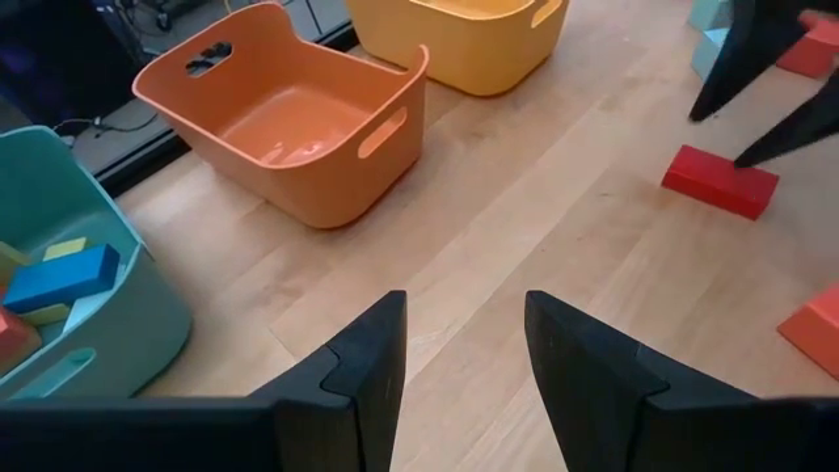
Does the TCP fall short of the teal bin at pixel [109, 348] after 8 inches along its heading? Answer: No
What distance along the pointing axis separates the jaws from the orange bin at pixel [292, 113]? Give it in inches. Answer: 12.3 inches
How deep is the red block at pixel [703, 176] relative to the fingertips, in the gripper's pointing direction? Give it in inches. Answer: 7.0 inches
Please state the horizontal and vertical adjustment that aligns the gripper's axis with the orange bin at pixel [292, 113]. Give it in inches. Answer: Left: 5.2 inches, up: 1.3 inches
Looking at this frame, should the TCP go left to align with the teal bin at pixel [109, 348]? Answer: Yes
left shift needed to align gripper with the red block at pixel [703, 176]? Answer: No
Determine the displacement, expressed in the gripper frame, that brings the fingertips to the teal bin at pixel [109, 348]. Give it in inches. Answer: Left: 6.6 inches, down: 2.7 inches, forward: 3.3 inches
